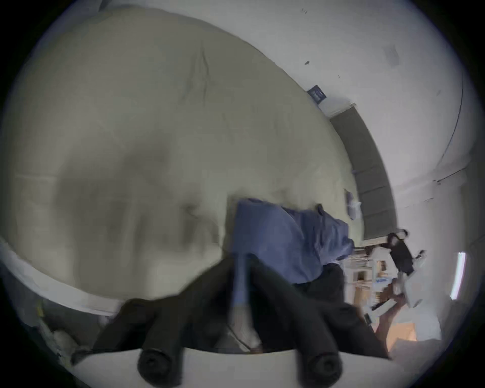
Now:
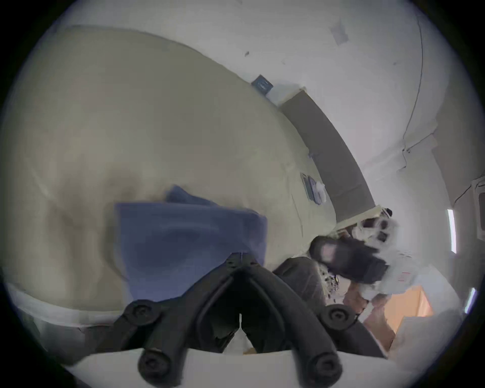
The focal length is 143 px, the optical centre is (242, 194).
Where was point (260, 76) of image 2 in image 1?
[316, 86]
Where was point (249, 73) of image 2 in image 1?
[306, 81]
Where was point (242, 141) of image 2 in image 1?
[310, 153]
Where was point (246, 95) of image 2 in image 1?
[306, 104]
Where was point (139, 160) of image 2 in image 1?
[250, 158]
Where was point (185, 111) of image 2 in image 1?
[273, 117]
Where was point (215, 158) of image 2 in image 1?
[296, 167]
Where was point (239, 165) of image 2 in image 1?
[309, 175]
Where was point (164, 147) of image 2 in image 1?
[266, 150]
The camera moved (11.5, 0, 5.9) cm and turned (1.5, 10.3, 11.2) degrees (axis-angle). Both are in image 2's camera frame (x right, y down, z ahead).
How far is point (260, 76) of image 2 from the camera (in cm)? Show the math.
Same point in image 1: (316, 86)
Lens distortion: too large to triangulate
Depth by eye ≈ 91.3 cm
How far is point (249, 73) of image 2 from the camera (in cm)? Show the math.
Same point in image 1: (306, 81)
Lens distortion: too large to triangulate
Depth by eye ≈ 87.5 cm
